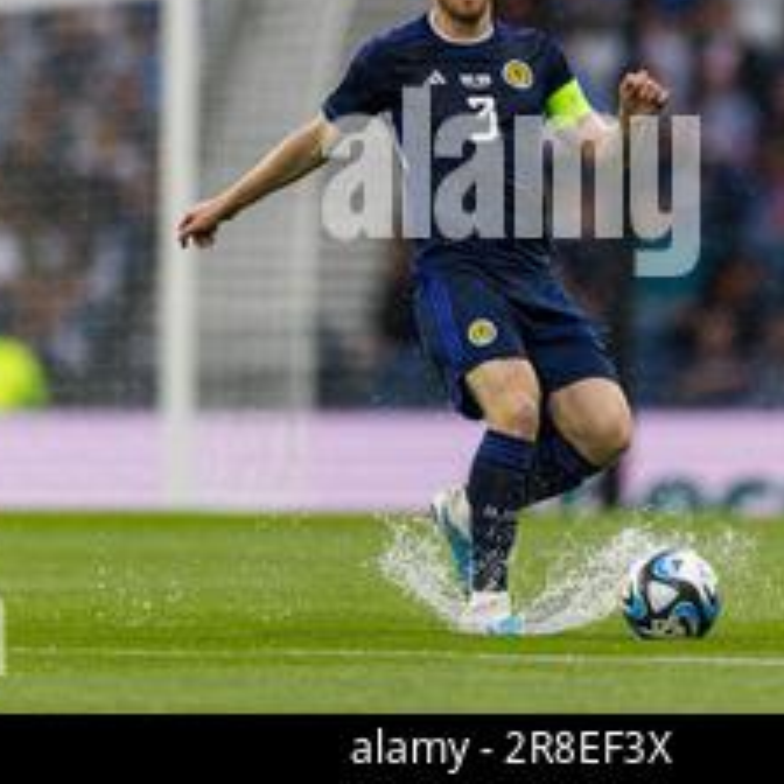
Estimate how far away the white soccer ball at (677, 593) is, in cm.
1343.0
